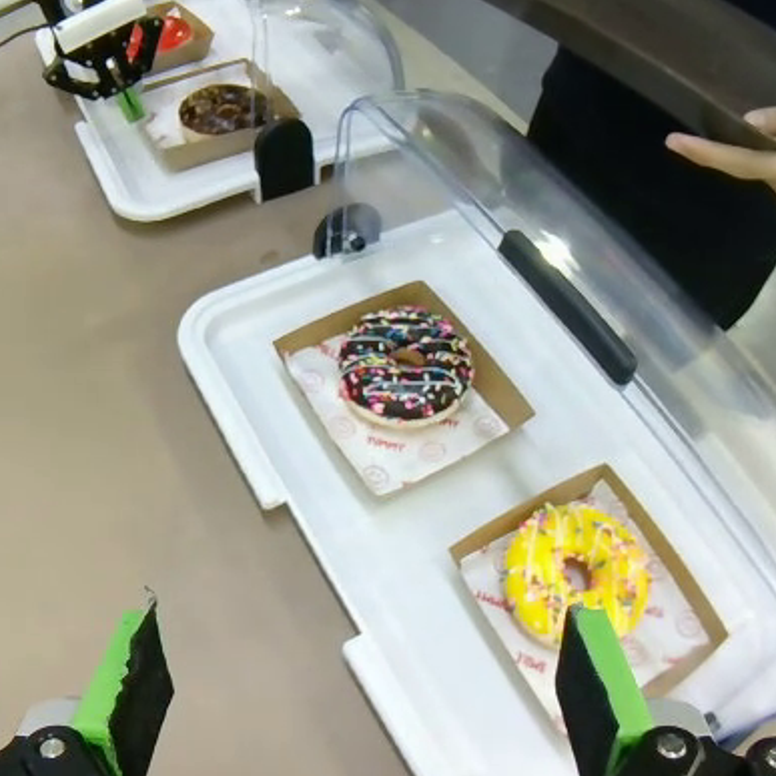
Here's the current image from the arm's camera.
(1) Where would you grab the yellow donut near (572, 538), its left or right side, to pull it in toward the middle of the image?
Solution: left
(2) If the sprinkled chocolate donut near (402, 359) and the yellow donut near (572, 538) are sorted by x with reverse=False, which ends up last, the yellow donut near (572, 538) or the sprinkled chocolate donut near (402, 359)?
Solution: the yellow donut
